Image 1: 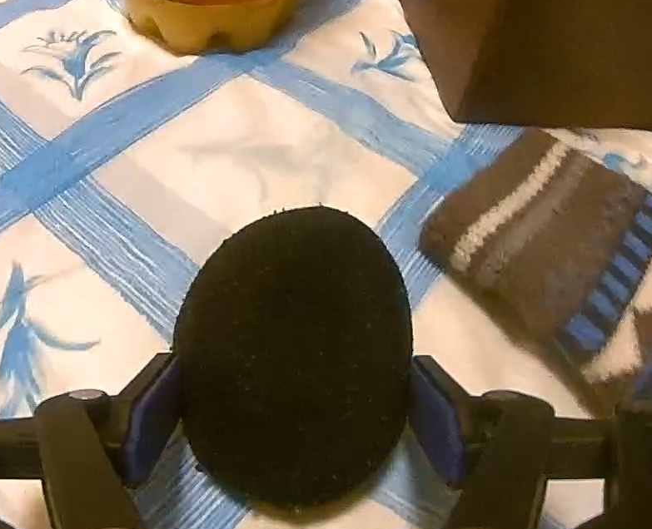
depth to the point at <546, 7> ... 208 millimetres
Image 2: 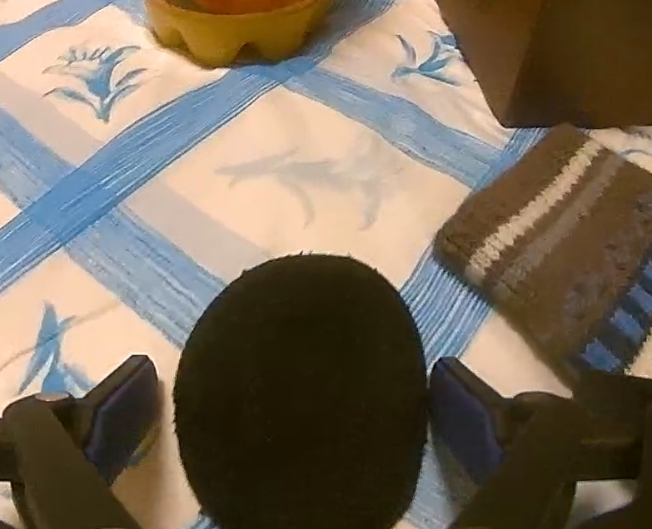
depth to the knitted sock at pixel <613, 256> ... 176 millimetres
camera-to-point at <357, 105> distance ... 241 millimetres
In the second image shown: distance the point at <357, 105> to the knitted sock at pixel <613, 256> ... 117 millimetres
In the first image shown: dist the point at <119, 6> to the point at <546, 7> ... 204 millimetres
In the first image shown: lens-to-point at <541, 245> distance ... 189 millimetres
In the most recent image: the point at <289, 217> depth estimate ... 204 millimetres
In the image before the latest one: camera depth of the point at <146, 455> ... 108 millimetres
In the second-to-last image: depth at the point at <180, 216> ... 207 millimetres
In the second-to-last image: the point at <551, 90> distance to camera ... 243 millimetres
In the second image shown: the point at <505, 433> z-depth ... 103 millimetres
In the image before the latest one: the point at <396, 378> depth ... 143 millimetres
